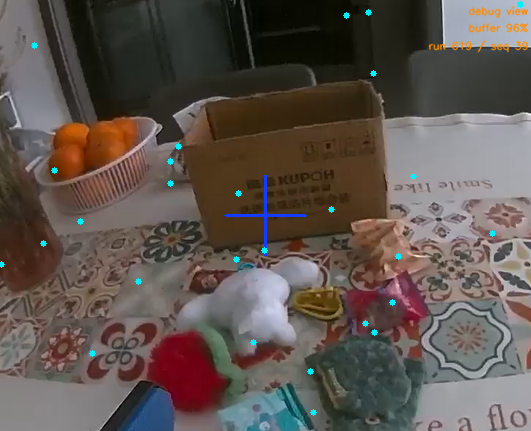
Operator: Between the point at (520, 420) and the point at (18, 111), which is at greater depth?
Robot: The point at (18, 111).
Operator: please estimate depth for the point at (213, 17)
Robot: 167.3 centimetres.
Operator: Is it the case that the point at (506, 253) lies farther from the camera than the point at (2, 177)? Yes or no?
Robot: No.
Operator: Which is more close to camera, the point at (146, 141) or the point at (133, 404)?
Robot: The point at (133, 404).
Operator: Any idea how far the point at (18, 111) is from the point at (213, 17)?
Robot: 102.8 centimetres.
